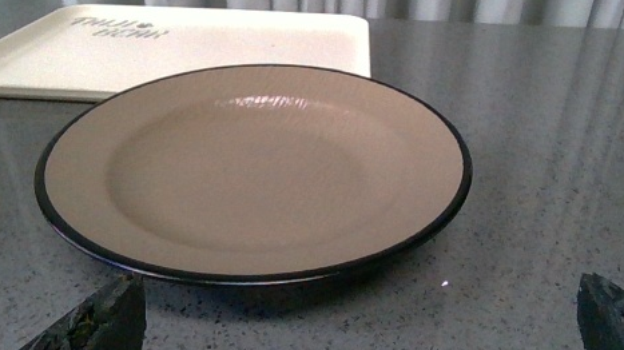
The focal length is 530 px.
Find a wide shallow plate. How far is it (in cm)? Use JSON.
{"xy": [246, 175], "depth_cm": 32.6}
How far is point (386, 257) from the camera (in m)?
0.212
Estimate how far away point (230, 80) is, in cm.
37.3
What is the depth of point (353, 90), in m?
0.363
